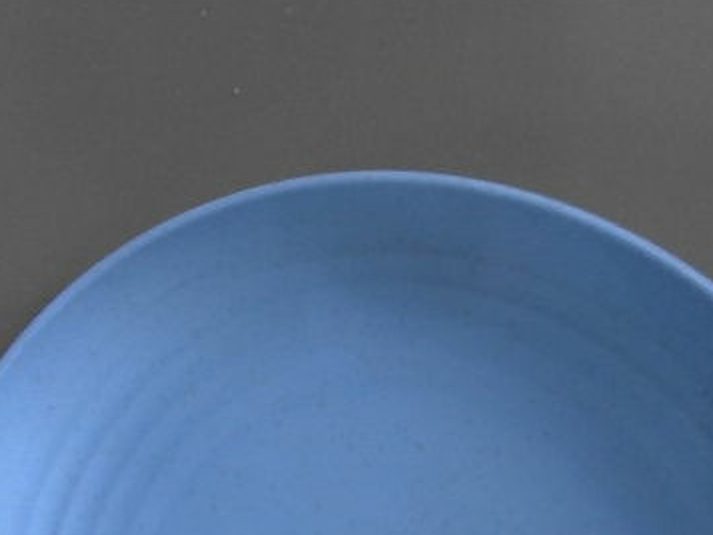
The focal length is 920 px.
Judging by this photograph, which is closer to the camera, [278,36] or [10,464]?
[10,464]

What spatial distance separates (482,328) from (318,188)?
0.156 feet

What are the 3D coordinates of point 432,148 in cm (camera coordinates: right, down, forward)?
(1.8, -2.9, 22.3)

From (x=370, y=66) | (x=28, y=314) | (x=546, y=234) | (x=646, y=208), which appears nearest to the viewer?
(x=546, y=234)

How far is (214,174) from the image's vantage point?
0.240 meters

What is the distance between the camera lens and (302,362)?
0.710 ft

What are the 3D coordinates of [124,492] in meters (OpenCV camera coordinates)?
(-0.056, 0.054, 0.223)

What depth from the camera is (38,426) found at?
21.8 centimetres

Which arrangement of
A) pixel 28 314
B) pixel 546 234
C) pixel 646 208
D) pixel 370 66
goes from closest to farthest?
pixel 546 234, pixel 646 208, pixel 370 66, pixel 28 314

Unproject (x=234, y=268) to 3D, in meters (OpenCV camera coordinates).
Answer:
(-0.027, 0.000, 0.209)

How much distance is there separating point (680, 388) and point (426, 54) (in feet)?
0.325

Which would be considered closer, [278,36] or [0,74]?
[278,36]

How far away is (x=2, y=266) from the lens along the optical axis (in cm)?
25.6

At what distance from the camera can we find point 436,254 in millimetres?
199

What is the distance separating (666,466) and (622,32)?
98 millimetres

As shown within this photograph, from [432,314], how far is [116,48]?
0.381 feet

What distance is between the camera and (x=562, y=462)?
7.88 inches

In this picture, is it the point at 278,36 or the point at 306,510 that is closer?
the point at 306,510

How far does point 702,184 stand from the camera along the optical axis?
204mm

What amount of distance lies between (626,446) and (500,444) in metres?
0.028

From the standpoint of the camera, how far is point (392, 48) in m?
0.229

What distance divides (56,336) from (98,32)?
0.091 meters

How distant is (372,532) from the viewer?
0.695 feet
